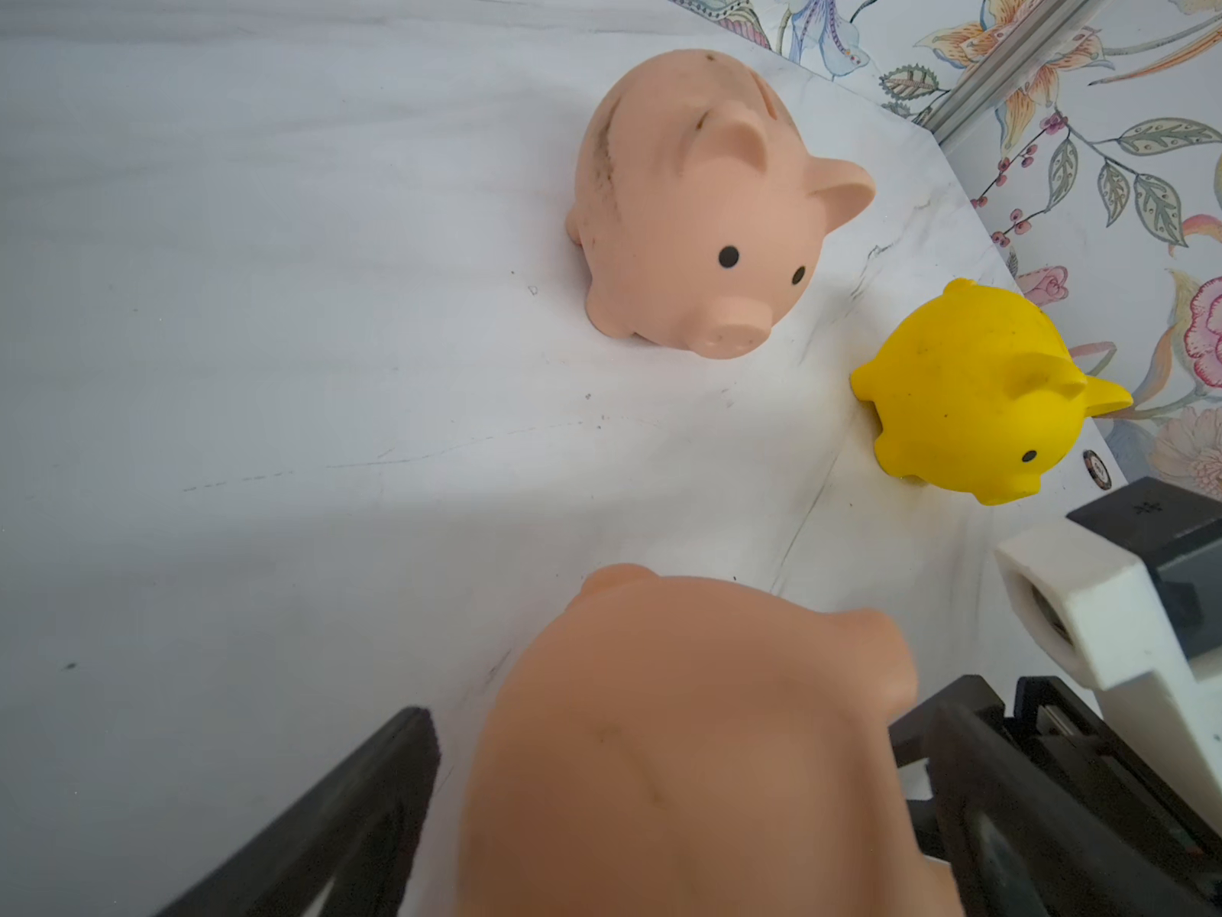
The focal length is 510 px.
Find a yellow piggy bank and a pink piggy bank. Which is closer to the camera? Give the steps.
Yellow piggy bank: at (974, 383), depth ≈ 26.2 cm
Pink piggy bank: at (709, 205), depth ≈ 17.6 cm
Comparison: 17.6 < 26.2
Closer to the camera: pink piggy bank
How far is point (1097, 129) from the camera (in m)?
0.60
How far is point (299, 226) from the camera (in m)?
0.18
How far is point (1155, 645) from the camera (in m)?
0.11
